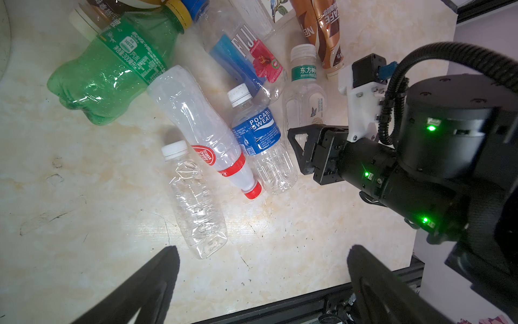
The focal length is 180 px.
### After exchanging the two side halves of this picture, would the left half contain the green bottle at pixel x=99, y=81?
no

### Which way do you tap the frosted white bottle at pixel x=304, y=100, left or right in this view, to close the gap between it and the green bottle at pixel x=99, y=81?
left

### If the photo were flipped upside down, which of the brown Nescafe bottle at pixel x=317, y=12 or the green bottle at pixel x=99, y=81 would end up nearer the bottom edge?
the brown Nescafe bottle

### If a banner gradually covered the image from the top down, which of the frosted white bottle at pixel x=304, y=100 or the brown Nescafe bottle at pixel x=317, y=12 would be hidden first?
the brown Nescafe bottle

